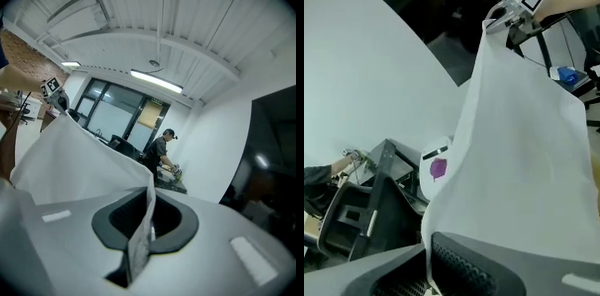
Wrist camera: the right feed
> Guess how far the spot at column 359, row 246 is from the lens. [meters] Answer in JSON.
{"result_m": 0.361}
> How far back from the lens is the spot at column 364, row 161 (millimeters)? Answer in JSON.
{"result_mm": 1488}
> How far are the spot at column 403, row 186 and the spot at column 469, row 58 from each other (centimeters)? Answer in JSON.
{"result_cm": 136.5}
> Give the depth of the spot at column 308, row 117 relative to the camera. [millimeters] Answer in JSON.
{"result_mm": 1128}
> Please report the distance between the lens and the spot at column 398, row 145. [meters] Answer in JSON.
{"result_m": 1.577}
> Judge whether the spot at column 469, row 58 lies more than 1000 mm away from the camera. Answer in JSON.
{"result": false}
